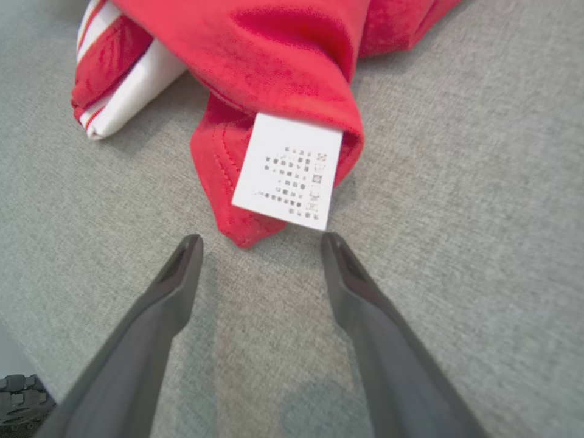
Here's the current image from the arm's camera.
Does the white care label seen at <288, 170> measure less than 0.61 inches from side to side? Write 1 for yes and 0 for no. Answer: 0
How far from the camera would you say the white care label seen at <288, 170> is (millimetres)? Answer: 87
